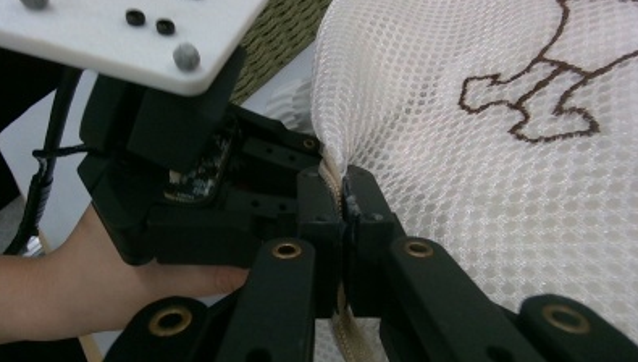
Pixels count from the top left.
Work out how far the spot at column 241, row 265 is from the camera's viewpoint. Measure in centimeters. In camera coordinates, the spot at column 241, row 265 has a depth of 12.9 cm.
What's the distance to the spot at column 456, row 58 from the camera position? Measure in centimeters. In this image, the depth of the spot at column 456, row 58 is roughly 17.7 cm.
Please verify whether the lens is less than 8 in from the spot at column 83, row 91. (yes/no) No.
